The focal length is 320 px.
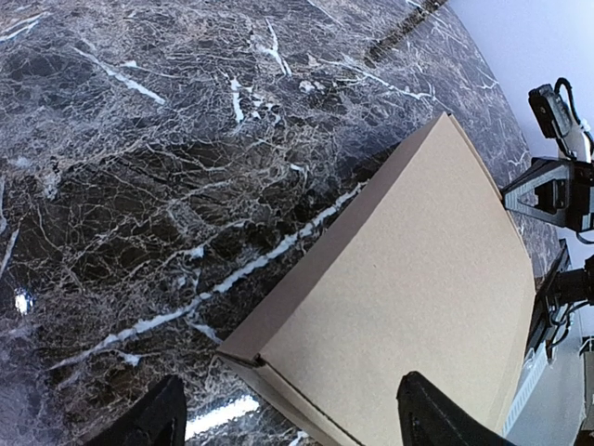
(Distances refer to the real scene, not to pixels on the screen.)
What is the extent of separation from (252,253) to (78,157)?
0.122 metres

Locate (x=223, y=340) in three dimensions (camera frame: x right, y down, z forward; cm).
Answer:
(-3.7, 6.6, 17.1)

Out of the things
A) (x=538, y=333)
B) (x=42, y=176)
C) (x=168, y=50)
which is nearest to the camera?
(x=42, y=176)

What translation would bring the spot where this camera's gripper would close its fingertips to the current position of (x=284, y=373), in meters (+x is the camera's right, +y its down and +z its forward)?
(-0.004, 0.006, 0.026)

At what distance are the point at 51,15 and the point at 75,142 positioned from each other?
123 millimetres

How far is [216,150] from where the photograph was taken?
0.655 ft

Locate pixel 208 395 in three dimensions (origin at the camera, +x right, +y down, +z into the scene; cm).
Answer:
(-4.5, 9.6, 15.8)

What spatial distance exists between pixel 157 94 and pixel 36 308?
0.151 m

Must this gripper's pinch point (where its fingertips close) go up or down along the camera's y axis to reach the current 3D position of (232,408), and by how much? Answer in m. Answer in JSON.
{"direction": "down", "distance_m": 0.052}

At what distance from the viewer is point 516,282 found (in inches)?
9.61

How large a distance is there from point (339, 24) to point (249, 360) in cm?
34.8

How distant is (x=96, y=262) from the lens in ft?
0.488

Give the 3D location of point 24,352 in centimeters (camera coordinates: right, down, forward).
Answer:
(-13.7, 6.6, 11.6)

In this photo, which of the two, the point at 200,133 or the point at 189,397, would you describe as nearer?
the point at 189,397

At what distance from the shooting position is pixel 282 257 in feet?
0.667

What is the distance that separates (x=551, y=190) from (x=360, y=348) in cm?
26.8

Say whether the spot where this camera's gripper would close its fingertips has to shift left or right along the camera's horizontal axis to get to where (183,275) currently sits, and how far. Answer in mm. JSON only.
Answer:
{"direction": "left", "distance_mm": 62}

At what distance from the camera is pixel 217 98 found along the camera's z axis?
0.689 feet

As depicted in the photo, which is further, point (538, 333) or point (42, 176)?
point (538, 333)

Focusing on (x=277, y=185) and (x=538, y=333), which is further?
(x=538, y=333)

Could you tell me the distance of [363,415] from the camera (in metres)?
0.129

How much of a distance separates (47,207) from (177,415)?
0.442 feet

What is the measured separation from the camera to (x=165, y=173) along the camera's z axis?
0.180 m

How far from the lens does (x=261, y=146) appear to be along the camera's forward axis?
0.713ft

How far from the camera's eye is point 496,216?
0.247 metres

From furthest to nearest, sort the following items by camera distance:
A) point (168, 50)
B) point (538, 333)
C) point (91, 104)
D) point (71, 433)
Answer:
point (538, 333) > point (168, 50) > point (91, 104) > point (71, 433)

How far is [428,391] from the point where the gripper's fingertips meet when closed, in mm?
41
